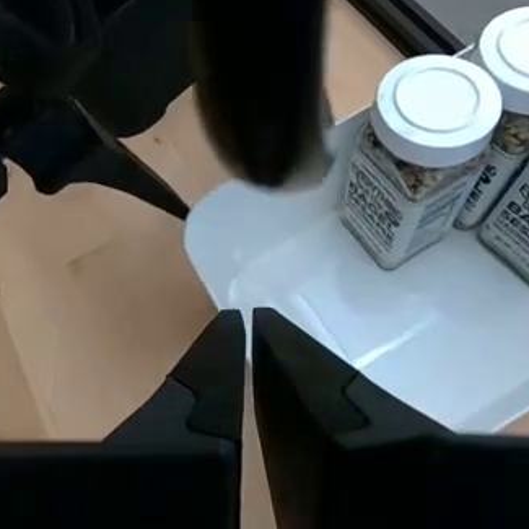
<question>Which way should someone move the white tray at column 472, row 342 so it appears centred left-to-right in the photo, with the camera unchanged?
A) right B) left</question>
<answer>B</answer>
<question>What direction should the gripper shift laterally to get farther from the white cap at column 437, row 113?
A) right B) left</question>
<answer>B</answer>
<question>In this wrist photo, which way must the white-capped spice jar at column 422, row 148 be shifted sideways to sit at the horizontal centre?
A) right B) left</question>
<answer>B</answer>
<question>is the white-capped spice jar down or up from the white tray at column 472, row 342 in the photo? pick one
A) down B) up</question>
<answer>B</answer>
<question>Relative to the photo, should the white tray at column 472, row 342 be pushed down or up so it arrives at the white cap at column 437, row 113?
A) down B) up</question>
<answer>B</answer>
